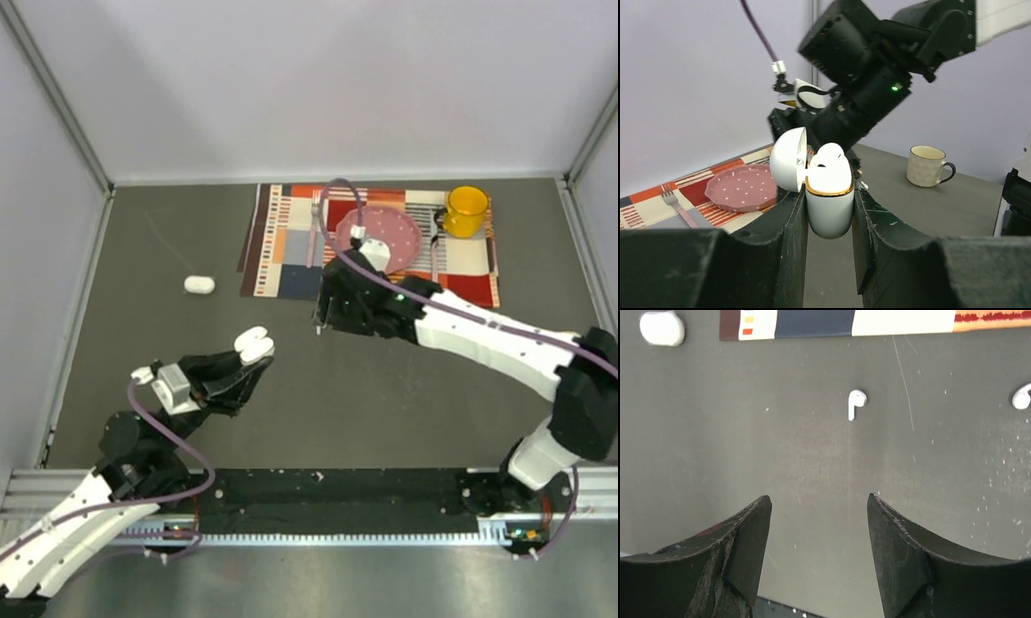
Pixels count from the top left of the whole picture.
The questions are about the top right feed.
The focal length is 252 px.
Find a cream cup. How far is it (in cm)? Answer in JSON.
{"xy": [928, 165], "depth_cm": 62.9}
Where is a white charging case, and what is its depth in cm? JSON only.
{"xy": [829, 208], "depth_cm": 10.6}
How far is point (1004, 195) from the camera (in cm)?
45.1
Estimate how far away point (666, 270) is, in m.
0.031
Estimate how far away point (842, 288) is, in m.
0.385
